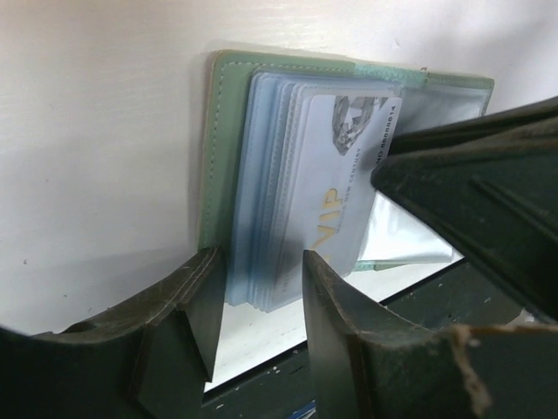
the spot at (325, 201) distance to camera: 15cm.
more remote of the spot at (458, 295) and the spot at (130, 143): The spot at (458, 295).
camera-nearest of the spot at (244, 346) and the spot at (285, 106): The spot at (285, 106).
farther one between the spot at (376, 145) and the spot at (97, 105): The spot at (376, 145).
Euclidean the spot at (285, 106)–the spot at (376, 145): 5cm.
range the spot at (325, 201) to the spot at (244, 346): 9cm.
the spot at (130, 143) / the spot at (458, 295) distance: 28cm.
